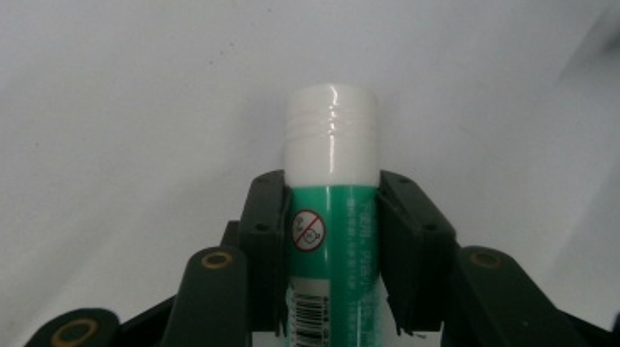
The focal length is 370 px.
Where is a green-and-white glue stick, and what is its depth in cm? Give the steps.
Position in the image: (331, 168)
Opposite edges: (291, 234), (375, 234)
Size in the image = 375 - 291 = 84 px
True size ≈ 1.9 cm
Depth = focal length × true size / size in the image = 370 × 1.9 / 84 = 8.4 cm
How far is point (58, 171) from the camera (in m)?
0.118
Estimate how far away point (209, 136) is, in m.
0.122
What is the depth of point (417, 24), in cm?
13.3
